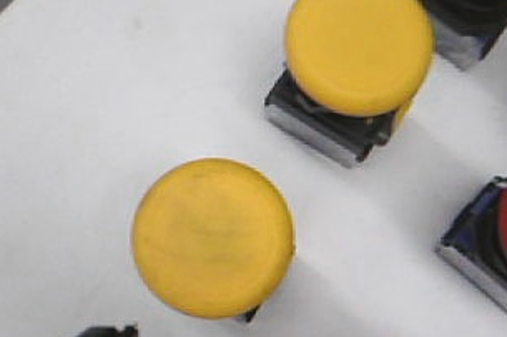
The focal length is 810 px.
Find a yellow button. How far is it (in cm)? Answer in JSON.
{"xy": [213, 223], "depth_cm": 19.1}
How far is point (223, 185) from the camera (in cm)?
19.3
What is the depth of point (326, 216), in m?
0.27
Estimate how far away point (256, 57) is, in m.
0.28
